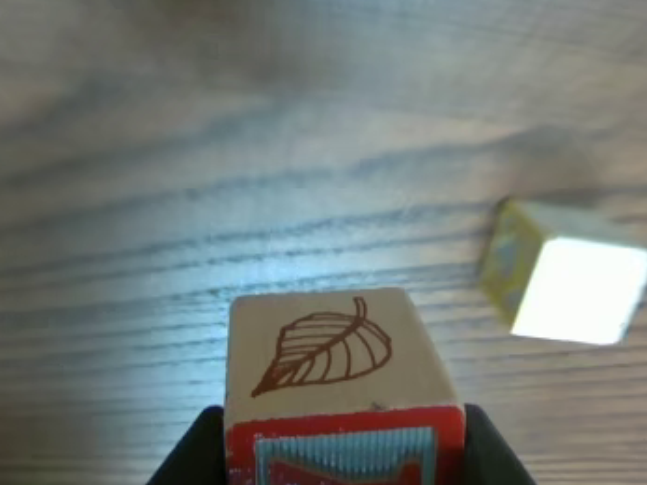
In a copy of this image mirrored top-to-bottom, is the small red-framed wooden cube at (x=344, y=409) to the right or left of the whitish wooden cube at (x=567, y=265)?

left

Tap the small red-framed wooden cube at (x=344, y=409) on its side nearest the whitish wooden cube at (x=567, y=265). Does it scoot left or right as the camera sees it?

left

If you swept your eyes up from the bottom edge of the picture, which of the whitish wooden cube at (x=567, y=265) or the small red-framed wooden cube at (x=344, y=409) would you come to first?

the small red-framed wooden cube

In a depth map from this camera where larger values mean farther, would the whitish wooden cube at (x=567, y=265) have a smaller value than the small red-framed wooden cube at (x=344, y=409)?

no

